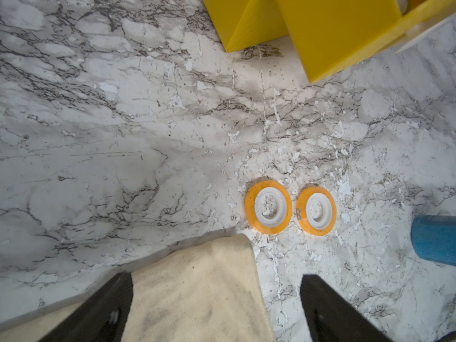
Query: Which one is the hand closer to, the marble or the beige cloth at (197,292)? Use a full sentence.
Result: Of the marble and the beige cloth at (197,292), the one the claw is nearest to is the beige cloth.
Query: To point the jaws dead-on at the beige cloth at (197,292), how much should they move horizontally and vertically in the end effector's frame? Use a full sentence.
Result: To line the gripper up with the beige cloth at (197,292) in its own frame, it should move 1.7 cm left and 7.8 cm down.
